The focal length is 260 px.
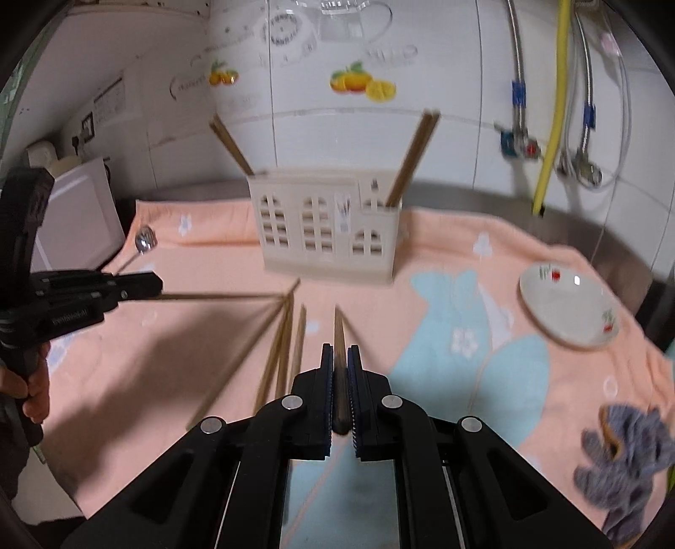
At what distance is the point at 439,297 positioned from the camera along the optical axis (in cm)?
32.4

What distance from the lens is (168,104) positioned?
348 millimetres

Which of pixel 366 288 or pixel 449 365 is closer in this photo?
pixel 449 365

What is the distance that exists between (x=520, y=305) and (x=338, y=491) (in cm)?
32.3

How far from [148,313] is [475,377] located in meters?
0.424

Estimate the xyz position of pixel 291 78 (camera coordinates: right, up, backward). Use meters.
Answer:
(-0.072, 0.329, -0.309)

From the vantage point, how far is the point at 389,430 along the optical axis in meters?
0.067

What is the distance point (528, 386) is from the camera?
0.659 feet

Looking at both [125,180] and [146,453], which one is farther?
[125,180]

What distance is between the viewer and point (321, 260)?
340mm

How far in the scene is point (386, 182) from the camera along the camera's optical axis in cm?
31.3

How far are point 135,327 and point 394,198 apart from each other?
37.8cm

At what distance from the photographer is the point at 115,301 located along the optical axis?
0.444 feet

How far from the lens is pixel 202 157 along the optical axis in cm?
41.6

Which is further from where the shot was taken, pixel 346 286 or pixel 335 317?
pixel 346 286

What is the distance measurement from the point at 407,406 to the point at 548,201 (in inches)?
18.25

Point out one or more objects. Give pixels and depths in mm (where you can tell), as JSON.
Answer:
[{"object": "holder", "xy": [325, 228], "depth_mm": 310}, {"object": "grey cloth", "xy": [625, 456]}]

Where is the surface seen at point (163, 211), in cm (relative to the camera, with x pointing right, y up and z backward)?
(-38.3, 16.7, -46.3)
